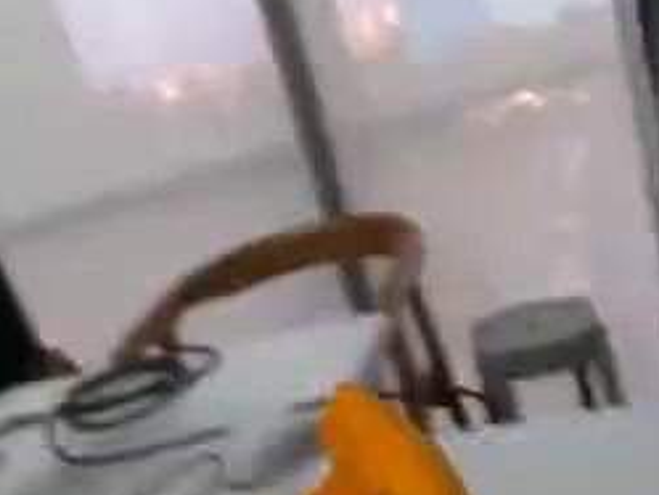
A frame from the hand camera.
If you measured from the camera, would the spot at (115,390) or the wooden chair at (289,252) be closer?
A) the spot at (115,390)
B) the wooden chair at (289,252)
A) the spot at (115,390)
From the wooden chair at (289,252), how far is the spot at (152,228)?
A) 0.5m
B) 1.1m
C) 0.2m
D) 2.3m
A) 0.5m
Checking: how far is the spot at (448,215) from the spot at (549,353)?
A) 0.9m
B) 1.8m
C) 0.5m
C) 0.5m
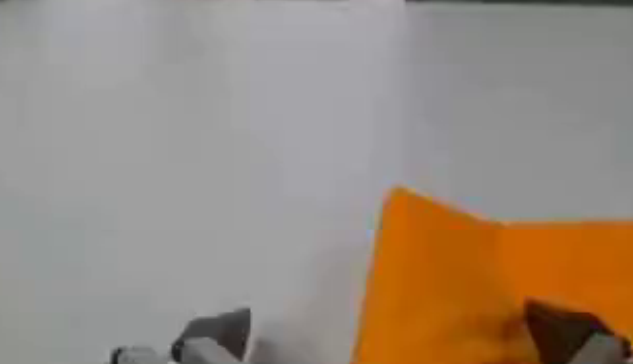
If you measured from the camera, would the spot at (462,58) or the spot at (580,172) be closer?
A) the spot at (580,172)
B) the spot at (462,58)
A) the spot at (580,172)
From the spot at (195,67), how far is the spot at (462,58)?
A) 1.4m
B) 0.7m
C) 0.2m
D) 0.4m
C) 0.2m
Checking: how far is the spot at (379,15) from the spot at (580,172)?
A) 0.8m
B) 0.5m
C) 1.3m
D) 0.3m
D) 0.3m
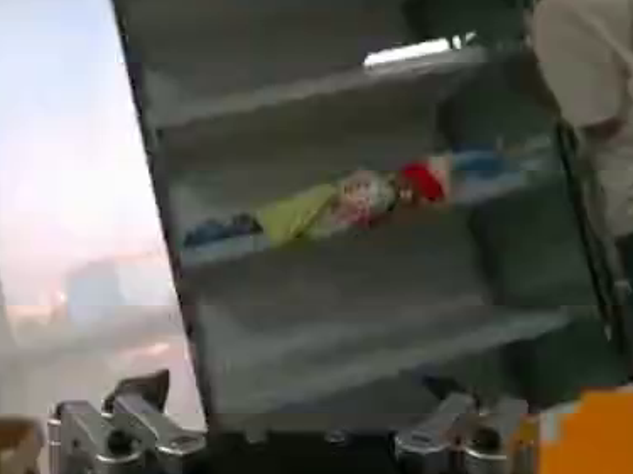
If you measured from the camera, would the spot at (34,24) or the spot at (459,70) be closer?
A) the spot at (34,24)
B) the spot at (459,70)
B) the spot at (459,70)
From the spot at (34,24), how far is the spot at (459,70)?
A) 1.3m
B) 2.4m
A) 1.3m
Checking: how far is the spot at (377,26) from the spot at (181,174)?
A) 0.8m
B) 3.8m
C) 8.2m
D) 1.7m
A) 0.8m
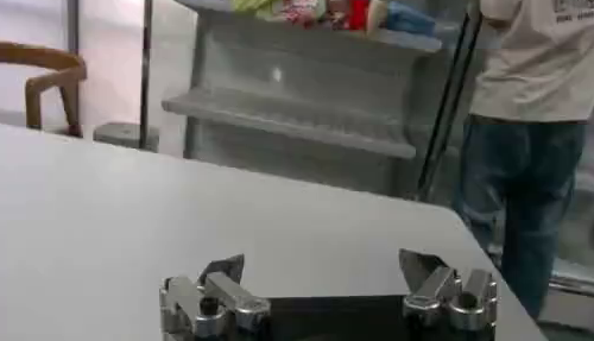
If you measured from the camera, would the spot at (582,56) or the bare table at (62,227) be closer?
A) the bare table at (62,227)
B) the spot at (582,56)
A) the bare table at (62,227)
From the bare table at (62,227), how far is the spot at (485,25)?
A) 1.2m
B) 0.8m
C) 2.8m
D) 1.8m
A) 1.2m
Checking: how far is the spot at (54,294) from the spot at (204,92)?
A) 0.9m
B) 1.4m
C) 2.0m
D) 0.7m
B) 1.4m
